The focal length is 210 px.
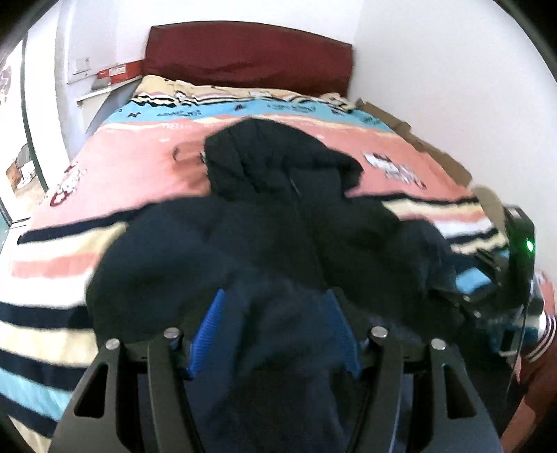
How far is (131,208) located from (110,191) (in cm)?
10.1

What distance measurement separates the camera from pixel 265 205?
12.57 inches

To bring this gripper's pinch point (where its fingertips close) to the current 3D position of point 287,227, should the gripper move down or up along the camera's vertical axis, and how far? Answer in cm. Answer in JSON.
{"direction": "up", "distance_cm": 4.5}

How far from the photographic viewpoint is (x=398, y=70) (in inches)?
33.32

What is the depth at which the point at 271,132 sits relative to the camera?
0.445m

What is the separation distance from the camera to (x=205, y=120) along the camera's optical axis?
68.7cm

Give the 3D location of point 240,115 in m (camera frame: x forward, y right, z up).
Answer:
(0.767, -0.143, 0.488)

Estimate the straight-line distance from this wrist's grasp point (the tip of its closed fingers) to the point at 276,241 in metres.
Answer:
0.158

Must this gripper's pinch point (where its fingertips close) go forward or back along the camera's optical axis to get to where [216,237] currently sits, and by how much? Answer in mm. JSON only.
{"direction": "forward", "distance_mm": 128}

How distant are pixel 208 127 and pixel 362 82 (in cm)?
127.3

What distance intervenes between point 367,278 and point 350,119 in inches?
40.87

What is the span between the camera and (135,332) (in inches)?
6.13

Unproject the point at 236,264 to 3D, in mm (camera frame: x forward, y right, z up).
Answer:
(243, -45, -34)

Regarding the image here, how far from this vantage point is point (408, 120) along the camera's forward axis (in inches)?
36.22

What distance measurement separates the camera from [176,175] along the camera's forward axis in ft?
1.317

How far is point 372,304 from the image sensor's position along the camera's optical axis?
0.793ft

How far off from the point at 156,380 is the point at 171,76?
1491 millimetres

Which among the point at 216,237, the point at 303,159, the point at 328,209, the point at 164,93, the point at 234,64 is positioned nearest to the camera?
the point at 216,237

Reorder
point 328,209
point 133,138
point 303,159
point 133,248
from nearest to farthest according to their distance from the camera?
1. point 133,248
2. point 328,209
3. point 303,159
4. point 133,138

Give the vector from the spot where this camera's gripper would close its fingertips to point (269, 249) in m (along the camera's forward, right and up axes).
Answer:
(0.144, -0.007, 0.016)

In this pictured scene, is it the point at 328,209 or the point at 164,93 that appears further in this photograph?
the point at 164,93

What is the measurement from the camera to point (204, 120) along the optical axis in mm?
691

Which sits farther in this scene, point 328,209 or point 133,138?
point 133,138

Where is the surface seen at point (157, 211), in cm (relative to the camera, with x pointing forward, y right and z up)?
(25.1, -15.6, 3.1)

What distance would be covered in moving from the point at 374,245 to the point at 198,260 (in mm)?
265

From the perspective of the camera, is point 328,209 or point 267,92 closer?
point 328,209

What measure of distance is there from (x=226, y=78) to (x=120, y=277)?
4.492 ft
